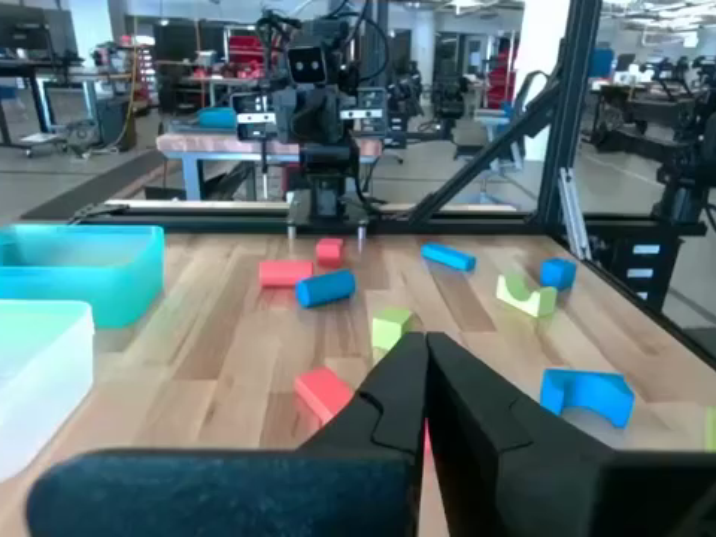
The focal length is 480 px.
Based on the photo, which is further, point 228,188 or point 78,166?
point 78,166

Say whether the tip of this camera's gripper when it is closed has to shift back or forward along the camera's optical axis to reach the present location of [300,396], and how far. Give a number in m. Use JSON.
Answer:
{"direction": "forward", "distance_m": 0.273}

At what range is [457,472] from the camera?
0.08 metres

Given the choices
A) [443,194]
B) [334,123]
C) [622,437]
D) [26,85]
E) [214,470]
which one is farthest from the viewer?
[26,85]

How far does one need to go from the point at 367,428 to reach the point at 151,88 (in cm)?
454.6

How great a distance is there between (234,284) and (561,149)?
513 millimetres

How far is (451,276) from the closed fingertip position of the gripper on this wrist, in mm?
508

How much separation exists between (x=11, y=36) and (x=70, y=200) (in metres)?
1.74

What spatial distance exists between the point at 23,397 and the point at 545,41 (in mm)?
3909

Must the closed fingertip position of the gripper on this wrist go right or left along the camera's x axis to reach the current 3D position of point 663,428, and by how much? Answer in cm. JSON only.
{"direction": "right", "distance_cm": 21.5}

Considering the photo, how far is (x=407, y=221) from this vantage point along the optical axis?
75.3cm

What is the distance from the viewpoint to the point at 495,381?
7.8cm

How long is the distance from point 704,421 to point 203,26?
4259mm

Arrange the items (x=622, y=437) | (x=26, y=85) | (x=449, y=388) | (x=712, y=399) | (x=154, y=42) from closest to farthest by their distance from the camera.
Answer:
(x=449, y=388) < (x=622, y=437) < (x=712, y=399) < (x=154, y=42) < (x=26, y=85)

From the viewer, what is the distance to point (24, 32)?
3.88m

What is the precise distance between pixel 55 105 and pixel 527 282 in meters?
4.90

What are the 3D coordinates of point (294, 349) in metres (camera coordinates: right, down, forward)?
(-0.058, 0.075, 0.447)

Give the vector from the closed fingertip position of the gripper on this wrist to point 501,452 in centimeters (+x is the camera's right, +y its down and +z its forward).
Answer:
(0.1, 0.3, -4.9)

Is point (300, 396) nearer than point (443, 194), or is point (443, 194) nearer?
point (300, 396)

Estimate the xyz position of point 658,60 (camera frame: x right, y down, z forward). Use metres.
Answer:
(2.332, -1.617, 3.591)

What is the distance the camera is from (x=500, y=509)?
61 mm

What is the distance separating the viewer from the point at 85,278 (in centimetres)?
45.4

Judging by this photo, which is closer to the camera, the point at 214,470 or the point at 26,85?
the point at 214,470

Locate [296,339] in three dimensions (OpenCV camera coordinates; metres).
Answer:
(-0.058, 0.067, 0.464)

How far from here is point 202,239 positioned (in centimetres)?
71.7

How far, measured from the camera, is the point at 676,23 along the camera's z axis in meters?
3.53

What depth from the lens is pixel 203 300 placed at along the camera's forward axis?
1.768 ft
